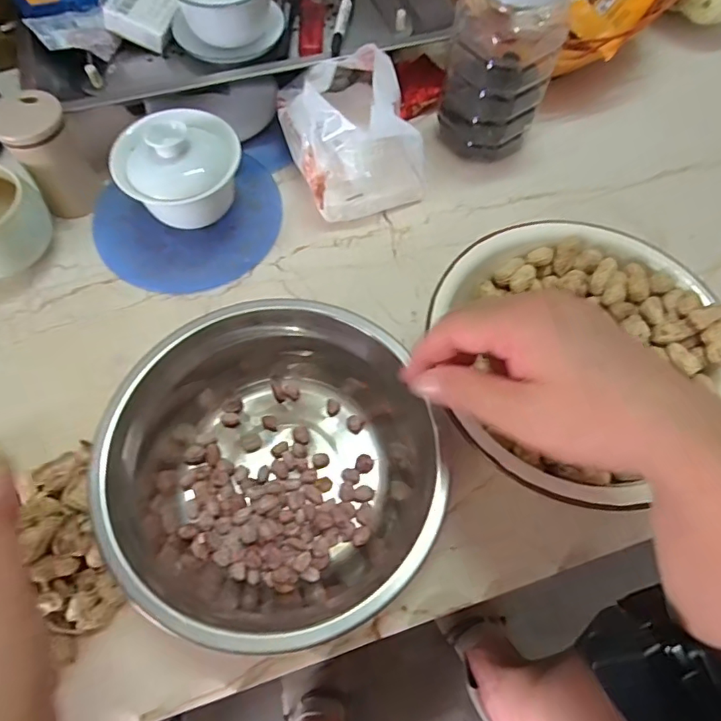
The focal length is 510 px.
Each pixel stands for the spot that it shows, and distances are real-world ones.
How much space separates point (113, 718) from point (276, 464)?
6.26 inches

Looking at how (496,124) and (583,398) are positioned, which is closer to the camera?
(583,398)

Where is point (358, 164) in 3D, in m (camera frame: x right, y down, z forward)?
(-0.001, -0.153, 0.398)

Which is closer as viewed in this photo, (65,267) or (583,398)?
(583,398)

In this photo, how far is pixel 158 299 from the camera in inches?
15.72

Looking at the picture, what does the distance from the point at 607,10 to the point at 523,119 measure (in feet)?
0.42

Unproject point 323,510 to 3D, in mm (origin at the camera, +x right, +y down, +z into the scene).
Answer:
(-23, 94, 322)

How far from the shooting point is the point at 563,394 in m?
0.20

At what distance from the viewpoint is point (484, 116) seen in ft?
1.41

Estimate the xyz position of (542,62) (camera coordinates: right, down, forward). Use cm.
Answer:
(14.3, -23.4, 40.2)

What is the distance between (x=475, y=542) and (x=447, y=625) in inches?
16.94

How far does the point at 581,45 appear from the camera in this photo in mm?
464

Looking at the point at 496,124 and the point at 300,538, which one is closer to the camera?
the point at 300,538

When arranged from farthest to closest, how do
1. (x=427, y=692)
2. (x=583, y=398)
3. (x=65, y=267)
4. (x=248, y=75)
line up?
(x=427, y=692) → (x=248, y=75) → (x=65, y=267) → (x=583, y=398)

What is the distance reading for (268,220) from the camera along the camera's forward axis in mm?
435

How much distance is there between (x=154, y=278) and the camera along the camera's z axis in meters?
0.41

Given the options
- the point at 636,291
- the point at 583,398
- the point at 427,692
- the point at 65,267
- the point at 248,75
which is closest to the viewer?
the point at 583,398

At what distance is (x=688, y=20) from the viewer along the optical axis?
55.6 centimetres

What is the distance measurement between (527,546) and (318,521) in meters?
0.13

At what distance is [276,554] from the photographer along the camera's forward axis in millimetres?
303

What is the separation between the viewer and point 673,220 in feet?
1.51

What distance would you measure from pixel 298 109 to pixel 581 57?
26.7cm

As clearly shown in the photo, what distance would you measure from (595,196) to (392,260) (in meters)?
0.20
